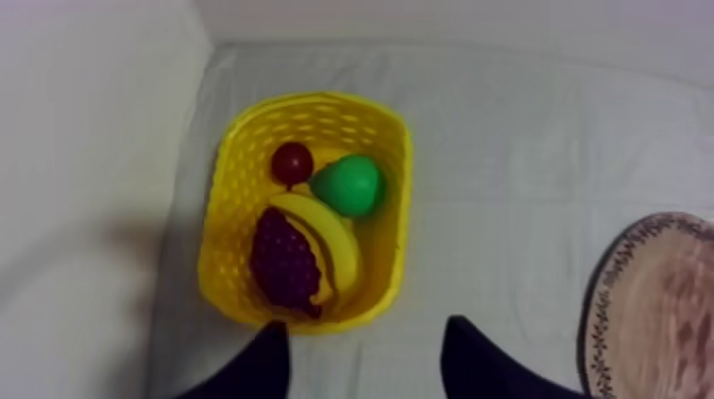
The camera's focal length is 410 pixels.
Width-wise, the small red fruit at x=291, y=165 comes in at 49 mm.
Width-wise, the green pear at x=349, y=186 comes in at 66 mm.
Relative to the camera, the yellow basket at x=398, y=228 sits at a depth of 377 mm.
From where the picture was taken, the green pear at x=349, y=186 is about 413 mm away.
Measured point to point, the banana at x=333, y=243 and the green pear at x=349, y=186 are 60 mm apart.
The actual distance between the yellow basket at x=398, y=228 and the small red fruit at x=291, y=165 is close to 141 mm.
